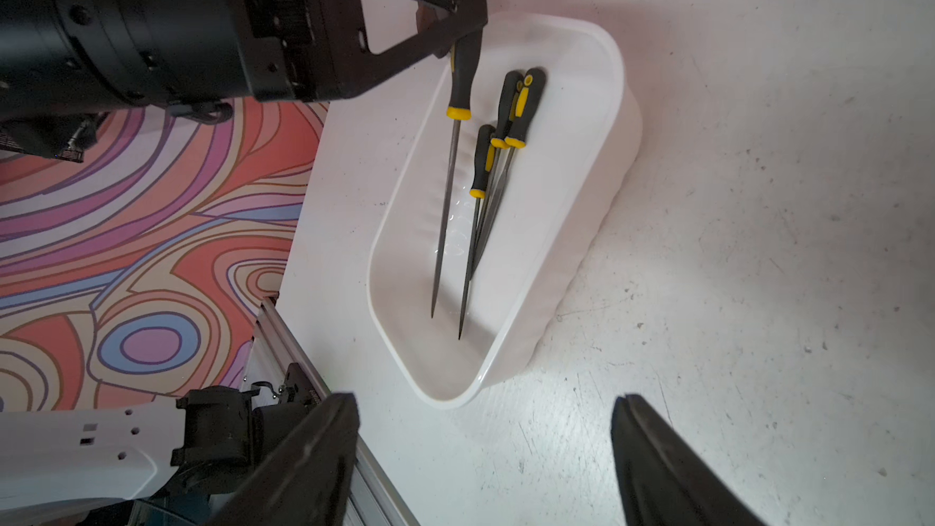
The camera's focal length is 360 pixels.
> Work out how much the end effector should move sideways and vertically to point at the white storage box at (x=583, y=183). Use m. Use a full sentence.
The lateral and vertical move bringing the gripper in line with the white storage box at (x=583, y=183) is 0.048 meters to the right and 0.015 meters up.
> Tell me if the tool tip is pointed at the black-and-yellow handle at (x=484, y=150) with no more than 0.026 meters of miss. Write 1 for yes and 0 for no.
1
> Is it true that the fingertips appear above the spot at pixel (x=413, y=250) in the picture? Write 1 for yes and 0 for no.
0.
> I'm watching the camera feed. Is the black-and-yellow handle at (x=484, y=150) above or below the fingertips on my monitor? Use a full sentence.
In the picture, the black-and-yellow handle at (x=484, y=150) is above the fingertips.
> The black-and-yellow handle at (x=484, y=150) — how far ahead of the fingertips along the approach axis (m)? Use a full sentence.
Along the gripper's pointing direction, the black-and-yellow handle at (x=484, y=150) lies ahead of the fingertips by 0.251 meters.
